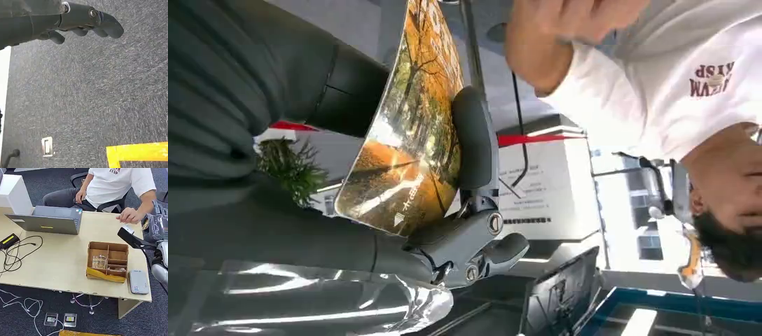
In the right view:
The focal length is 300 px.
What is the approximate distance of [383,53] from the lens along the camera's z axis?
1.332 m

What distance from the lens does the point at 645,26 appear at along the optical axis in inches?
27.01

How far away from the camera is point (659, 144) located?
2.454 feet

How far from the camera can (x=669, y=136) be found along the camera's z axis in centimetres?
73.4

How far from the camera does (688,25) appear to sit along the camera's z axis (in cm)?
63.5

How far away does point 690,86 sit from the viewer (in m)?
0.671

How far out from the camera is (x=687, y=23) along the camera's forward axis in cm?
63.4

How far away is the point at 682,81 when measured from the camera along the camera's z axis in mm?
670

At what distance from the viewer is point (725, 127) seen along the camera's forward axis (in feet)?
2.382
